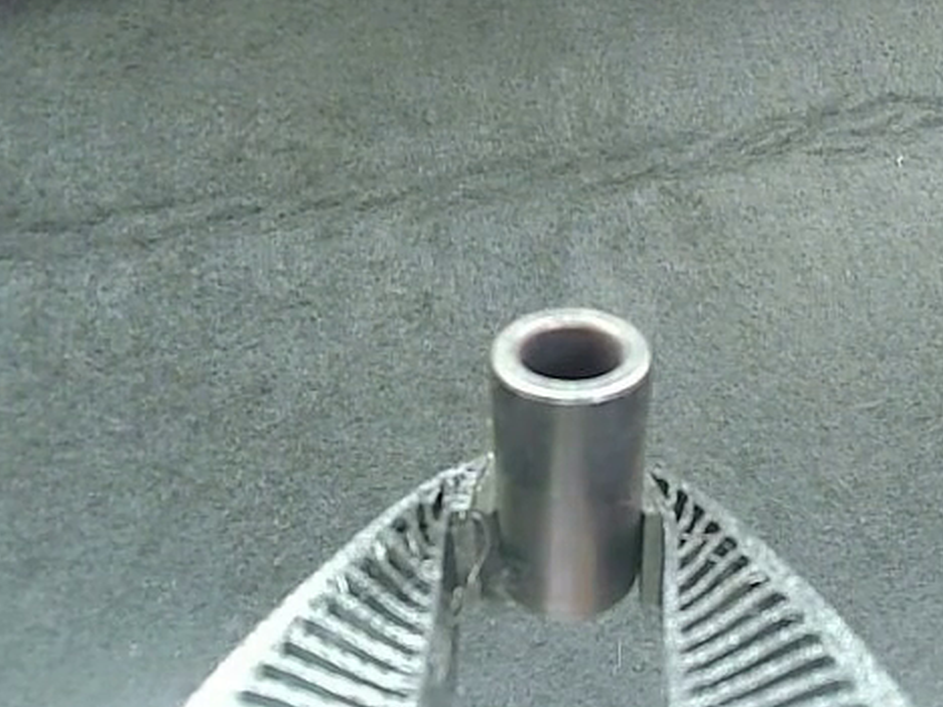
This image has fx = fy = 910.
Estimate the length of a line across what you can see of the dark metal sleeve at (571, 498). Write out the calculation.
Actual span ≈ 4.0 cm
Opposite edges: (571, 309), (571, 619)
Apparent span = 619 - 309 = 310 px
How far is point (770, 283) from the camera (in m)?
0.243
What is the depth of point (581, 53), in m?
0.268
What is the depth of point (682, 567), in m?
0.105
